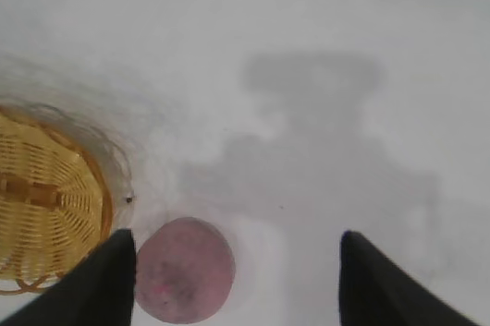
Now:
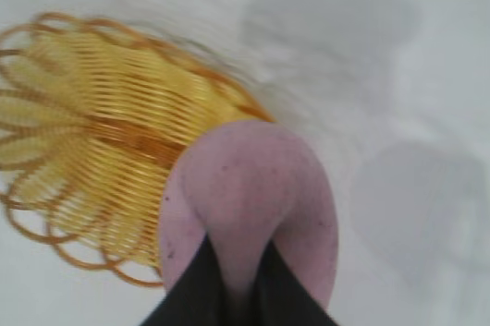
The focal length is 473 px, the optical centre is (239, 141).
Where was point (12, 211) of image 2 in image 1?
out of view
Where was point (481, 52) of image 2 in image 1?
[250, 88]
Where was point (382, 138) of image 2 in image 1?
[194, 159]
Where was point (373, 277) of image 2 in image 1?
hidden
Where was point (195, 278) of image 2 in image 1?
on the gripper
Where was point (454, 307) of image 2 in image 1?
[265, 281]
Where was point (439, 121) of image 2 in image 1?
[231, 141]
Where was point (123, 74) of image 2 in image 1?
out of view
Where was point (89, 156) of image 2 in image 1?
out of view
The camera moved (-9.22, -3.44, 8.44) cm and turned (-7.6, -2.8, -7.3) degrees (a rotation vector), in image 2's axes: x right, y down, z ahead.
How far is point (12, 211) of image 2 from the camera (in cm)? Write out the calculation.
Match in image 1: out of view, so can't triangulate
Depth ≈ 31.2 cm
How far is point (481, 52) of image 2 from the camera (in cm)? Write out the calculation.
Match in image 1: (250, 88)
Lens distortion: small
Corrected for the turn = (250, 88) rotated by (7.6, 2.8, 7.3) degrees = (285, 26)
Shift in x = 285 − 481 = -196 px
Pixels from centre = 285 − 239 = 46 px
Depth = (focal length × move right − pixels from centre × move ahead) / shift = (473 × (-9.22) − 46 × 8.44) / (-196) = (-4361.06 − 388.24) / (-196) = -4749.3 / (-196) = 24.2 cm
